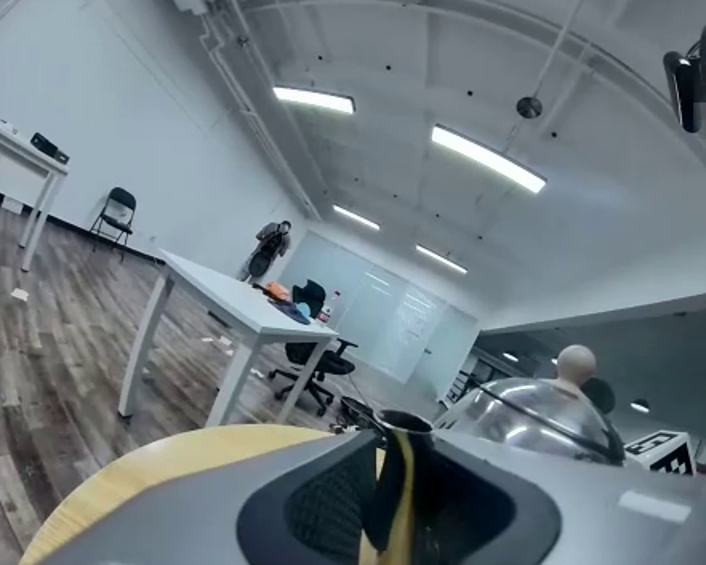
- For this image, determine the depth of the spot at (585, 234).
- 262.5 centimetres
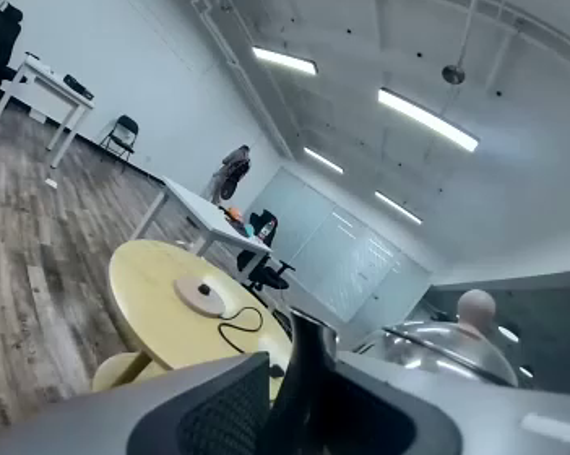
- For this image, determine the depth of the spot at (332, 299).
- 583.1 centimetres
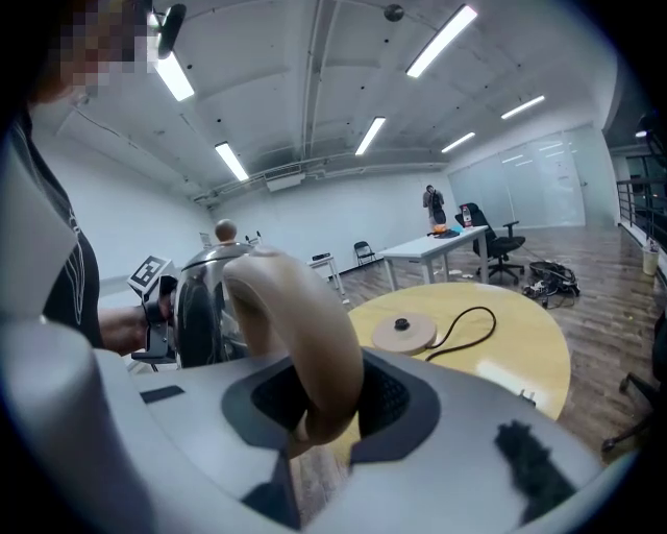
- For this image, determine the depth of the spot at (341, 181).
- 428.0 centimetres
